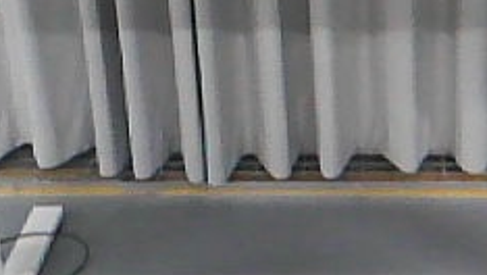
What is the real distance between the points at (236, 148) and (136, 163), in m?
0.214
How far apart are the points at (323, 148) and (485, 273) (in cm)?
44.6
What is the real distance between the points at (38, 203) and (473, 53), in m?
0.993
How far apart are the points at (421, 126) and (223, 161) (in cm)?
42.9
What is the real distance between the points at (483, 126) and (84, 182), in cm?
87.0
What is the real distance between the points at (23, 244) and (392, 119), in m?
0.782
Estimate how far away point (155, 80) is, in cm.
217.2
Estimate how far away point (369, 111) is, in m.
2.239
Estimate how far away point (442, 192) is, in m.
2.242
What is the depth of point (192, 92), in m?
2.112
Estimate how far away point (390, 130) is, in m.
2.187
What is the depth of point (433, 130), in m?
2.247
